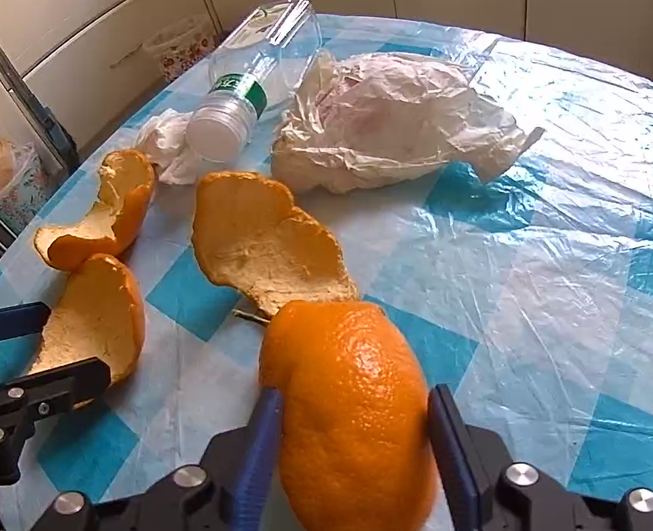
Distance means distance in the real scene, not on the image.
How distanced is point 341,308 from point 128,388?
0.123 meters

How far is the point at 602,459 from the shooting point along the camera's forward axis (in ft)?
0.384

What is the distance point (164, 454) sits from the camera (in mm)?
160

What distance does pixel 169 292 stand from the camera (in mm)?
213

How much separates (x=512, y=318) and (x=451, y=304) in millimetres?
27

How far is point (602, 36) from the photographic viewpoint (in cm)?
71.0

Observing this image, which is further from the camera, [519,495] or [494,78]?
[494,78]

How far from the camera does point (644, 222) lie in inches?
6.71

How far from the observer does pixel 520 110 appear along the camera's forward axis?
0.239m

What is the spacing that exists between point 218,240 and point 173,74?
1142 millimetres

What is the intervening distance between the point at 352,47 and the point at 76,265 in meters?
0.277

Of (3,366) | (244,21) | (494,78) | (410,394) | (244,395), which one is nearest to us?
(410,394)

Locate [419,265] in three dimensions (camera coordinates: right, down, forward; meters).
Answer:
(0.043, 0.000, 0.189)

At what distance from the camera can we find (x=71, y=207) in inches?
11.43

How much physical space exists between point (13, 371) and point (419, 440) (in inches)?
9.89

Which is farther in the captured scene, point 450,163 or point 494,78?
point 494,78

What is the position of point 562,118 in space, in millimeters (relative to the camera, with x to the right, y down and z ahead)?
(150, -99, 227)

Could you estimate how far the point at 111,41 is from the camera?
105.0 centimetres

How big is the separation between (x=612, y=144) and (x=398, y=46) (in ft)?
0.629

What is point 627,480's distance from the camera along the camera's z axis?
10.8cm

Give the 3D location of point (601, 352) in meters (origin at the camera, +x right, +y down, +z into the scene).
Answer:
(0.113, 0.035, 0.142)

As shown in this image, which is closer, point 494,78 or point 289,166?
point 289,166

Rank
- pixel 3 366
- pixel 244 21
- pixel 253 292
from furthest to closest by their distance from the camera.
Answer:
pixel 244 21 > pixel 3 366 > pixel 253 292
